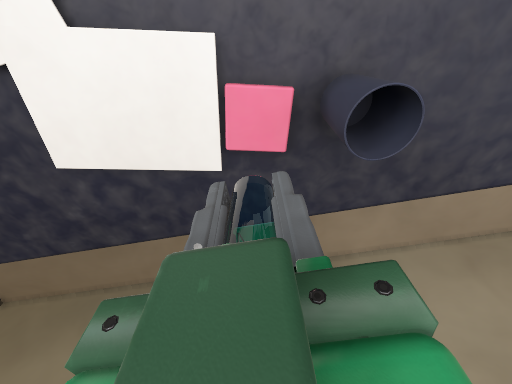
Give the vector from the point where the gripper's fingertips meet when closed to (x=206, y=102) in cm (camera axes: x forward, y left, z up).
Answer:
(18.5, 7.1, 13.4)

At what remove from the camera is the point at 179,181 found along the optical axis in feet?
1.40

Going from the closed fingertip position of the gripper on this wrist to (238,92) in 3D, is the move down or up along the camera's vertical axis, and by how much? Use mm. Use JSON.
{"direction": "up", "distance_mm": 143}

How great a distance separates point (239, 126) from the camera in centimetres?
35.8

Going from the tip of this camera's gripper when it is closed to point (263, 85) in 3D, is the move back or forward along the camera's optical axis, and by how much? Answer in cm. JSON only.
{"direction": "forward", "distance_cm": 17.4}

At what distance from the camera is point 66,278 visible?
168.6 cm

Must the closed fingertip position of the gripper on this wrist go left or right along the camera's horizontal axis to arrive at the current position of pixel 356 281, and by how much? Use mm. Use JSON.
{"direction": "right", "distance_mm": 31}

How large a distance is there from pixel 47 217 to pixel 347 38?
0.61m

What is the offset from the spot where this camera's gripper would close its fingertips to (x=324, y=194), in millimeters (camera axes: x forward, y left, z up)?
(292, -135, -3)

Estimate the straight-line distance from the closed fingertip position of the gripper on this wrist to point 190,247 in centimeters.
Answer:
6.5

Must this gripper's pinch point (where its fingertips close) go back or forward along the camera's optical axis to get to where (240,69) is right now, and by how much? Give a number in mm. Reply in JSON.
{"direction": "forward", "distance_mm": 171}

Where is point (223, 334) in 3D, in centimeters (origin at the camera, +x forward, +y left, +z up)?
(3.9, 0.5, -2.4)

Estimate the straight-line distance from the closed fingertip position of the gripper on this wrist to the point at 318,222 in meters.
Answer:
1.38

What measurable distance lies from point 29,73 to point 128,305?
0.41 meters

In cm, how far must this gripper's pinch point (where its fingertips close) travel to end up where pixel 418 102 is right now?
22.1

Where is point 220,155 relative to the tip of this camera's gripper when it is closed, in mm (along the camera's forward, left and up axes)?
(232, 57, 63)

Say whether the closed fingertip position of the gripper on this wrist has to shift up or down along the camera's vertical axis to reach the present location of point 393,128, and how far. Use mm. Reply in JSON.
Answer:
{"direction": "up", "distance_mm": 83}

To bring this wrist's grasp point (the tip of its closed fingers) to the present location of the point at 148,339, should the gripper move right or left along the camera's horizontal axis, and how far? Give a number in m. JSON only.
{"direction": "left", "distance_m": 0.016}

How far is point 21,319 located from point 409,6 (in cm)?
258.1

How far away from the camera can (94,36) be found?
296mm
